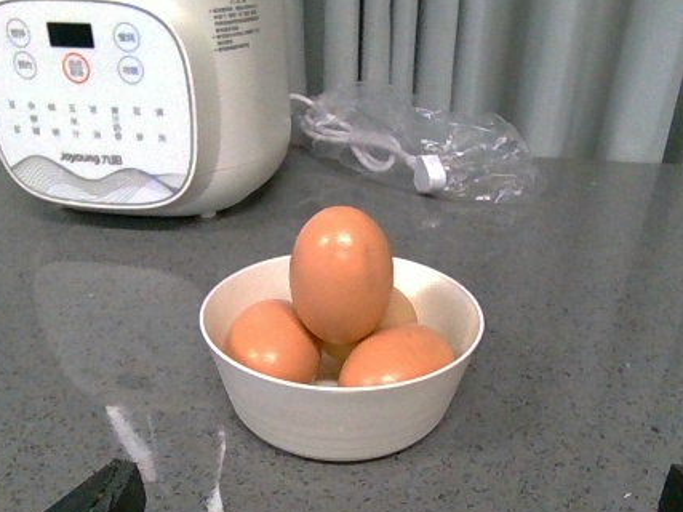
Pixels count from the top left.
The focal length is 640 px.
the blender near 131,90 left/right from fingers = Left: 14.0 cm
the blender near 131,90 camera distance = 40.1 cm
